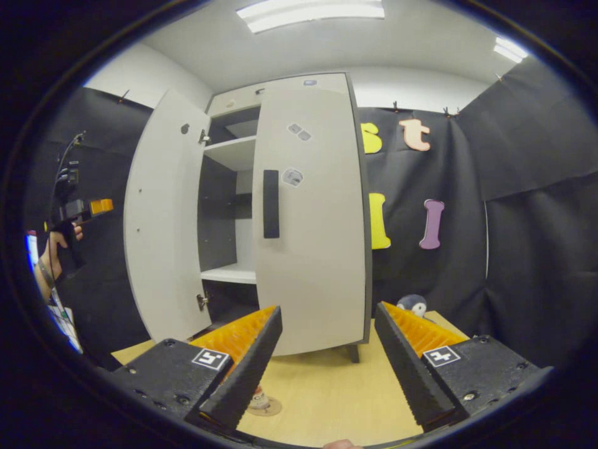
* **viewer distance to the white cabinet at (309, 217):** 43.3 centimeters
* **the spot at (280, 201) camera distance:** 42.6 centimeters
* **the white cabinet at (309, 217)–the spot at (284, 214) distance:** 5.5 centimeters
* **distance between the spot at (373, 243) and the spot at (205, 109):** 100.4 centimeters
